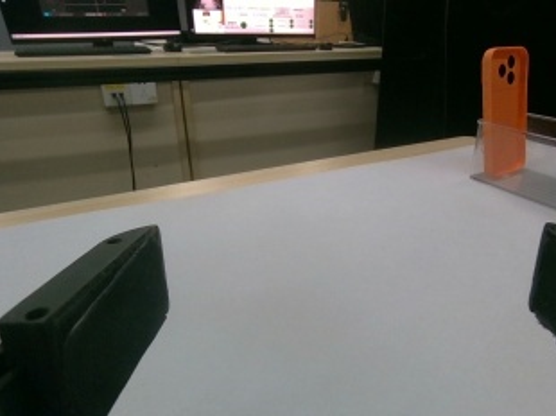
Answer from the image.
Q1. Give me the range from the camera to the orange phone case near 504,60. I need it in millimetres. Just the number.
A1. 455

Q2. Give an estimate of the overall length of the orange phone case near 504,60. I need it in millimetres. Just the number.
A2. 148

